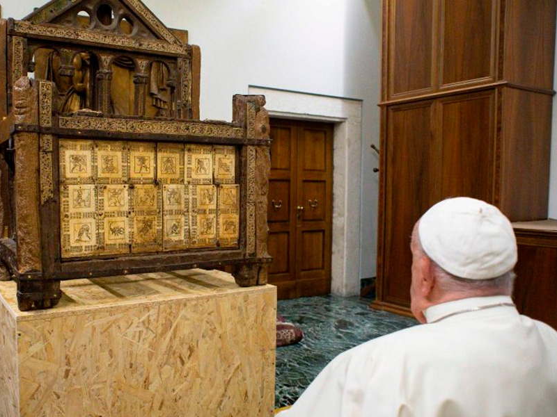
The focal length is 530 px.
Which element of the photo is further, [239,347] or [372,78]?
[372,78]

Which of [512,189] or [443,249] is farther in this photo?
[512,189]

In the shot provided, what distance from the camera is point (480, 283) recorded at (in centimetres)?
123

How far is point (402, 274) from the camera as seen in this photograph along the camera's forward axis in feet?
18.3

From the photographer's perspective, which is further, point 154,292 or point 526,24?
point 526,24

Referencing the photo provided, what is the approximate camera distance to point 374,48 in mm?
6749

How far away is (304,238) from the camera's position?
653 cm

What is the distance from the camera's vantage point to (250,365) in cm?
229

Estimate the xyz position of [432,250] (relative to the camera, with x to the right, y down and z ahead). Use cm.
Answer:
(36, 10, 126)

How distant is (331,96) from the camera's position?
635cm

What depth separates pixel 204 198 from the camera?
7.28 ft

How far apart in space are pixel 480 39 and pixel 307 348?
3.12m

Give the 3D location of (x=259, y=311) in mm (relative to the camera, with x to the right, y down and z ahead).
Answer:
(-84, 447, 2325)

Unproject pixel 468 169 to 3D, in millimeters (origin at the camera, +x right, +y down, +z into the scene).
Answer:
(1733, -353, 4961)

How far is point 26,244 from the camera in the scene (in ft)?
6.00

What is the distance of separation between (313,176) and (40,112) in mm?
4883

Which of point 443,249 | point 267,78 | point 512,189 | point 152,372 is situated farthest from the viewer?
point 267,78

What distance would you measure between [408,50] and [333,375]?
15.7 feet

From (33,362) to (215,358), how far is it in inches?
28.0

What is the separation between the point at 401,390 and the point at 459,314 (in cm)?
24

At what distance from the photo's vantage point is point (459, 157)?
503cm

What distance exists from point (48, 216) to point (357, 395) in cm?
127

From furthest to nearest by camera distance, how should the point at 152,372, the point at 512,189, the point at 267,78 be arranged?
the point at 267,78, the point at 512,189, the point at 152,372
